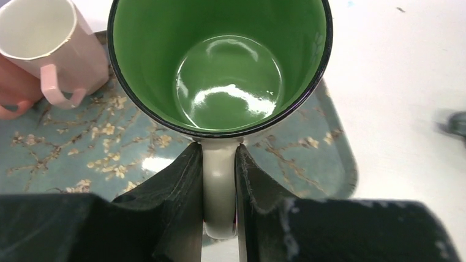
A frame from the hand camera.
Prompt: Looking at the picture, what's the actual width of the pink mug near (44,38)?
Response: 3 inches

Prompt: How far does the pink mug near (44,38) lie from the point of view of this shot?
A: 7 inches
B: 12 inches
Response: B

